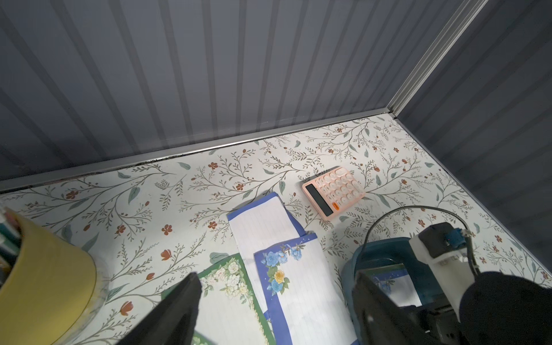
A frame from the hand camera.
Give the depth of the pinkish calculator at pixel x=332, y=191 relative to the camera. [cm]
42 centimetres
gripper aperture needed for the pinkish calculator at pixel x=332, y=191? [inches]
4 inches
